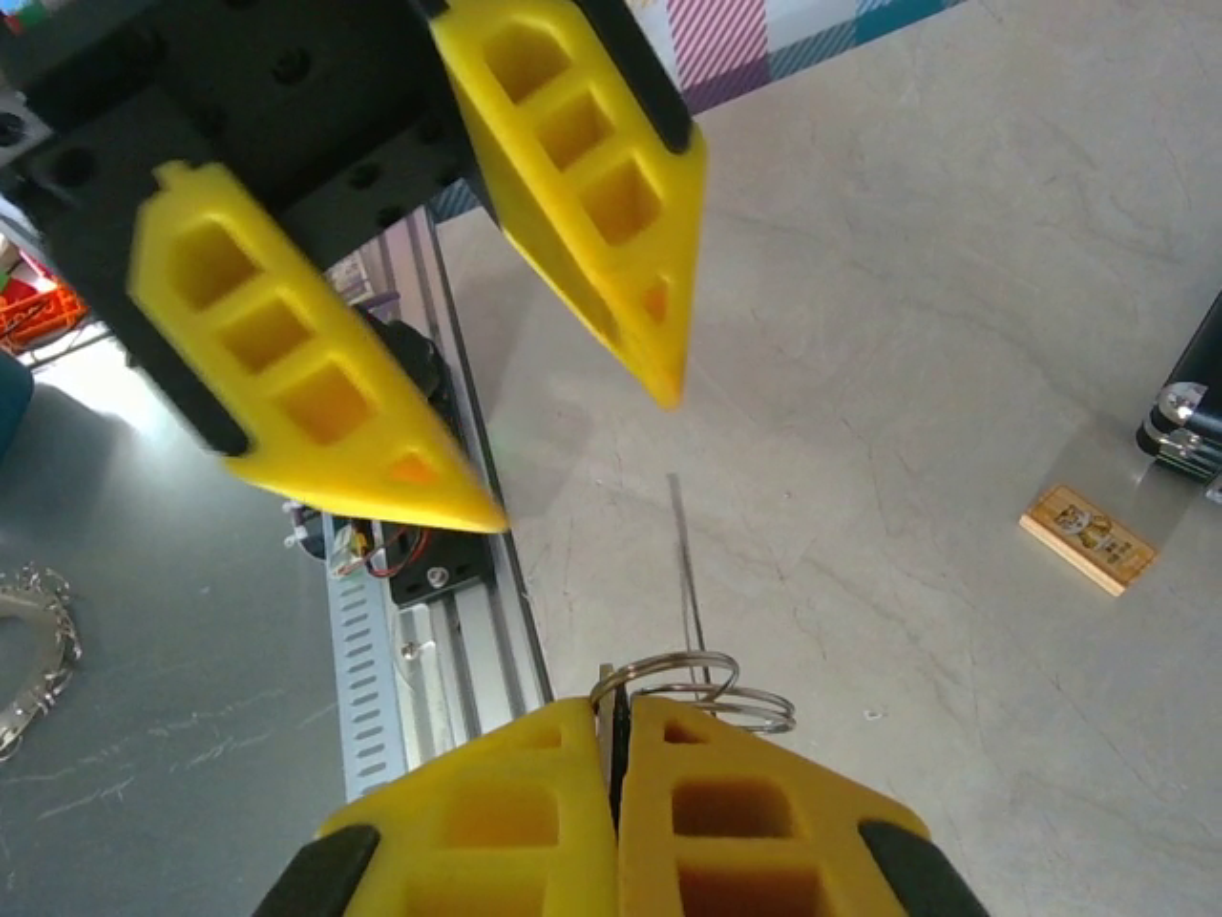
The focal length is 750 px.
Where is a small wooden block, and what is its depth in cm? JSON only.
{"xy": [1085, 537], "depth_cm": 39.7}
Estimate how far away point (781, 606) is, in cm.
43.4
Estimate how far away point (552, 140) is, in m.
0.11
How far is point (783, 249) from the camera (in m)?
0.56
